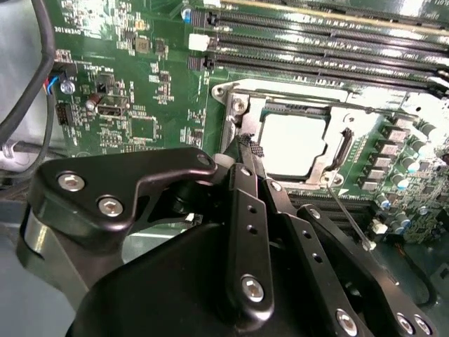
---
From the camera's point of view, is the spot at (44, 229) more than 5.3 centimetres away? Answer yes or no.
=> Yes.
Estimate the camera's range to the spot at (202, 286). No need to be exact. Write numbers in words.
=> Seven centimetres.
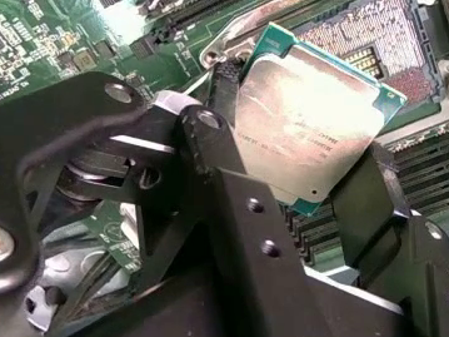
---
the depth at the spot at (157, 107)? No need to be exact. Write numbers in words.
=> Thirteen centimetres.
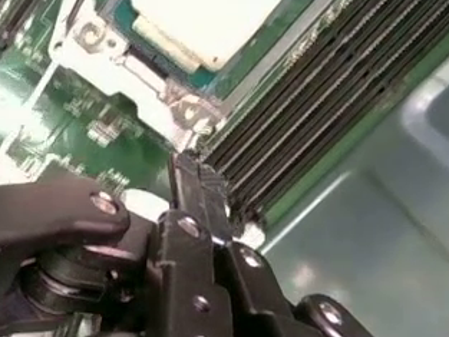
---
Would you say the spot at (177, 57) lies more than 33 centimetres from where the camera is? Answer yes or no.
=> No.
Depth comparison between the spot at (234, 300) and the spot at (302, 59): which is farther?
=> The spot at (302, 59).
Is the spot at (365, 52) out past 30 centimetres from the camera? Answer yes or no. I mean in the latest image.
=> No.
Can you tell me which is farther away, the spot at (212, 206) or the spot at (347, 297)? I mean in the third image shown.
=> The spot at (347, 297).
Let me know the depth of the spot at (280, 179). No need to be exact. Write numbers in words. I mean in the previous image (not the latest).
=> Sixteen centimetres.
